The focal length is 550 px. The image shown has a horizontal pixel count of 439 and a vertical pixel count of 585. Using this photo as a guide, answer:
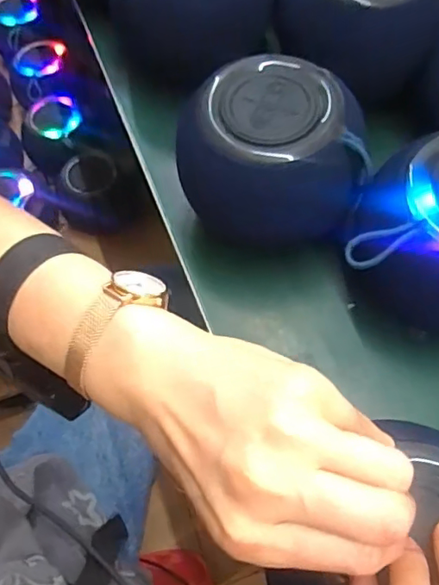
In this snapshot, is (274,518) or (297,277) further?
(297,277)

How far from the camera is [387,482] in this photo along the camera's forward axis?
0.639 feet

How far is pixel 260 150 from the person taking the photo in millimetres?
349

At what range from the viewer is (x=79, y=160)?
2.894 feet

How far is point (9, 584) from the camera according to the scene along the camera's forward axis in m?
0.36

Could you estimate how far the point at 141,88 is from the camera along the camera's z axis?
1.727 ft

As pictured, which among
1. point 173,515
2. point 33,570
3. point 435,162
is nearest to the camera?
point 435,162

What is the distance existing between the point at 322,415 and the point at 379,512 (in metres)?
0.04

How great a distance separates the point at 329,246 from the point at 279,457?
231mm

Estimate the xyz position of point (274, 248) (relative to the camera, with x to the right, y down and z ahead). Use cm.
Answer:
(4.2, -3.1, 41.0)

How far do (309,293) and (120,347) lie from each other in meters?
0.20

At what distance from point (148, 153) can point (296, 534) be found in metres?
0.39

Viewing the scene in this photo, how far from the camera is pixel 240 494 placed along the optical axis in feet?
0.63

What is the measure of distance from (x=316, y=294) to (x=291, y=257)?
34mm

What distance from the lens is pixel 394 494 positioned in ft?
0.63

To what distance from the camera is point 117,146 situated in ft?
3.15

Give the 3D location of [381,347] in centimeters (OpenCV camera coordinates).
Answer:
(12.1, 4.1, 39.7)

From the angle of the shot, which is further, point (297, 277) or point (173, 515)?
point (173, 515)

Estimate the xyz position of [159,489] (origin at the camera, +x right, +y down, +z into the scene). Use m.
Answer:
(-0.118, 0.388, 1.043)

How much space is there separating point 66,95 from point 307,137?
2.296 ft

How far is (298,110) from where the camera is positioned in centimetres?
36.0

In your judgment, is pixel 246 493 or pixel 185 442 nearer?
pixel 246 493

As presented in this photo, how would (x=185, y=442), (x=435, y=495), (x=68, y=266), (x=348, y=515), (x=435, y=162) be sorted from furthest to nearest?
(x=435, y=162), (x=68, y=266), (x=435, y=495), (x=185, y=442), (x=348, y=515)
